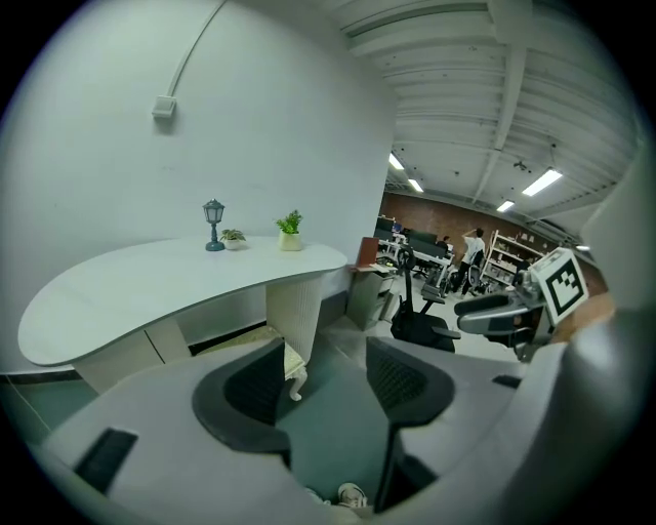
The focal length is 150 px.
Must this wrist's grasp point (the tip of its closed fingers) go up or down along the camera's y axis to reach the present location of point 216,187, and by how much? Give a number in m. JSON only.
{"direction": "up", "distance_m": 0.428}

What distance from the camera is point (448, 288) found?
10.119 feet

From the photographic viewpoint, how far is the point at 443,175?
10.988 ft

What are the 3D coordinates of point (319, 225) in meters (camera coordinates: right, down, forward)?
(-0.081, -0.304, 1.213)

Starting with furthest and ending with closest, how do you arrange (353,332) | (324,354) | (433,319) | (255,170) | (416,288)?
(416,288) > (353,332) > (433,319) > (324,354) > (255,170)

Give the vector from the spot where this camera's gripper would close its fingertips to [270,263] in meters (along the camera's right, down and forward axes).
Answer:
(-0.217, -0.054, 0.415)

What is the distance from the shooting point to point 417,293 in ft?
10.004

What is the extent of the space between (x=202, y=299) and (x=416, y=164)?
15.777ft

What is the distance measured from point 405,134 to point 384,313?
3.140 meters

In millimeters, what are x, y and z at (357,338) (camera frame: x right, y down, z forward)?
(310, 850, 1616)

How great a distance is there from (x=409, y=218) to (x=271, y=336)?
5.877 metres

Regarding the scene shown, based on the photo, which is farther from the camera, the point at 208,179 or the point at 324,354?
the point at 324,354

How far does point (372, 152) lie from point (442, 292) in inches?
125.00

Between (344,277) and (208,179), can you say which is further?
(344,277)

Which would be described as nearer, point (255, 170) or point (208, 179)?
point (208, 179)

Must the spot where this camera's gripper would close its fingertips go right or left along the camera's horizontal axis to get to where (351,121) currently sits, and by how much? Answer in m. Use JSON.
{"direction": "right", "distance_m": 0.173}

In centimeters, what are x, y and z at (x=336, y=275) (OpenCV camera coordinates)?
(7.7, 13.0, 162.9)

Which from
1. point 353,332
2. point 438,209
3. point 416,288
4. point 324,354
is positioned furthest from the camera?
point 438,209

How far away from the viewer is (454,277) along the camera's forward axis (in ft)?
12.024

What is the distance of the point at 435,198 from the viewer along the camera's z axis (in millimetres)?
4587

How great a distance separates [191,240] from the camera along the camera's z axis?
1.902ft

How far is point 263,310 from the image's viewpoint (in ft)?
3.535

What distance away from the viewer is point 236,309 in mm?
907

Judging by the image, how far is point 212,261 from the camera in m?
0.441

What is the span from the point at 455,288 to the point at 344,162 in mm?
4305

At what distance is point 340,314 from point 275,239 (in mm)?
1408

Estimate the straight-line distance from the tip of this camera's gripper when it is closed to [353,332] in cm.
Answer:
177.9
